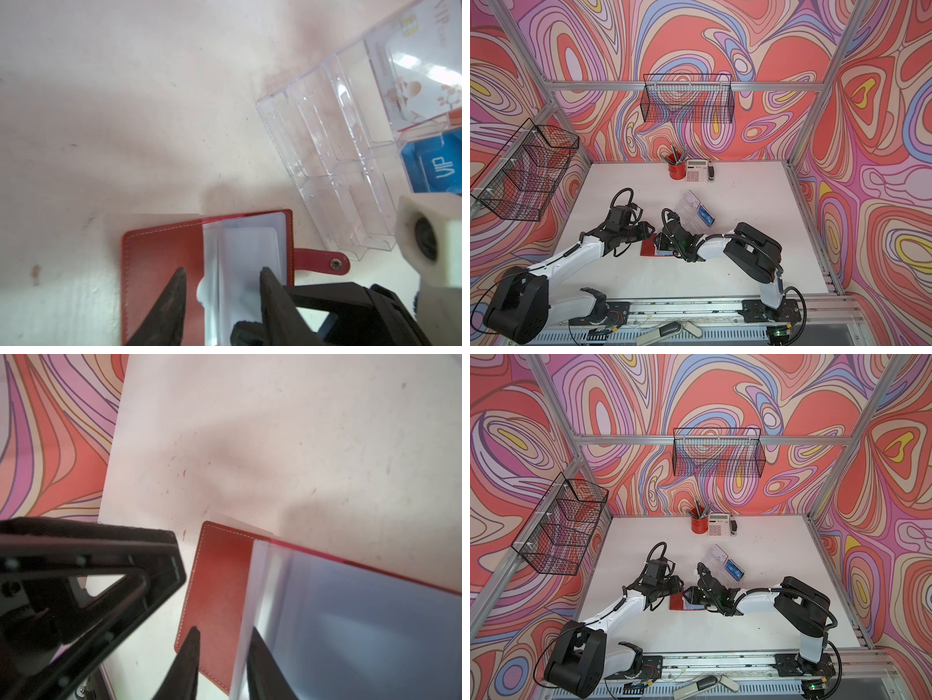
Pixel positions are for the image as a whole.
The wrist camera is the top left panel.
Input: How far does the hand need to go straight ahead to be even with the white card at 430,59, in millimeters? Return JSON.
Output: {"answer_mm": 110}
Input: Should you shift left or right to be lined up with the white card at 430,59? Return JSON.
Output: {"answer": "right"}
